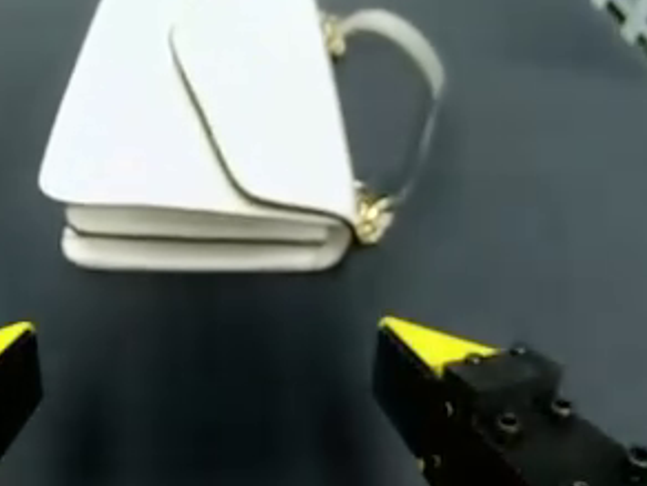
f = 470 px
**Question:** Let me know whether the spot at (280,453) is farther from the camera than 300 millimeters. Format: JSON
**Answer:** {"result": false}

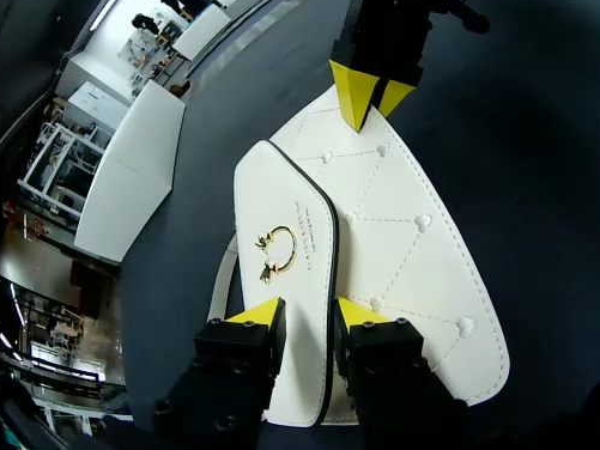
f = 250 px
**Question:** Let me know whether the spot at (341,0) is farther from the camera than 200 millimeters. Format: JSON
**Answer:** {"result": true}

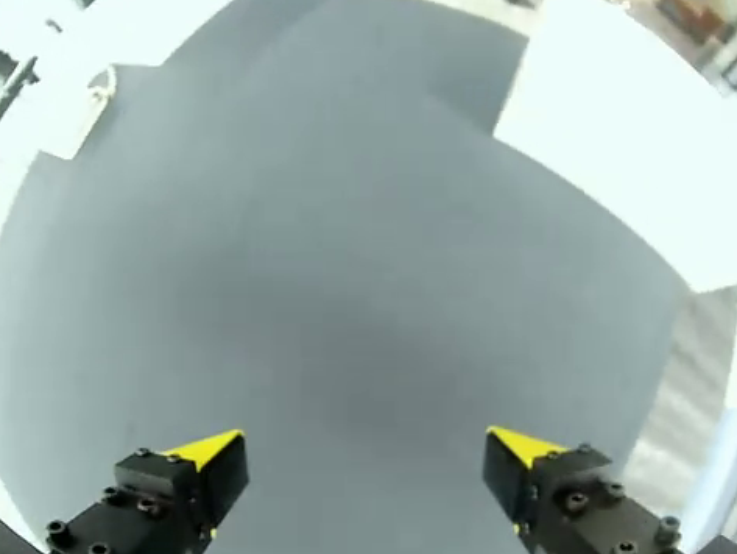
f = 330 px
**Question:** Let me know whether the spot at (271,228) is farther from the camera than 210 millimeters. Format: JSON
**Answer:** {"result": true}

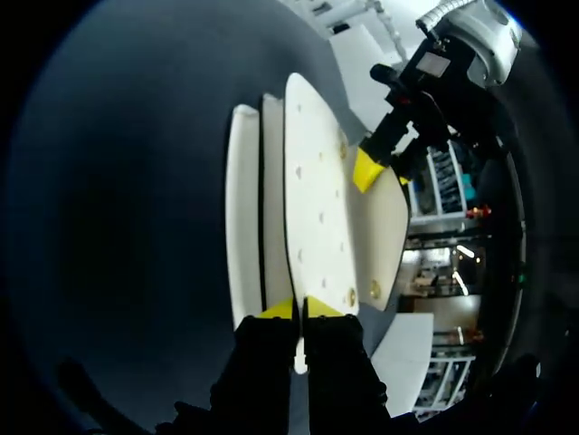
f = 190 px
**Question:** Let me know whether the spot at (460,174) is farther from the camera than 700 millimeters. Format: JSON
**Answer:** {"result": true}

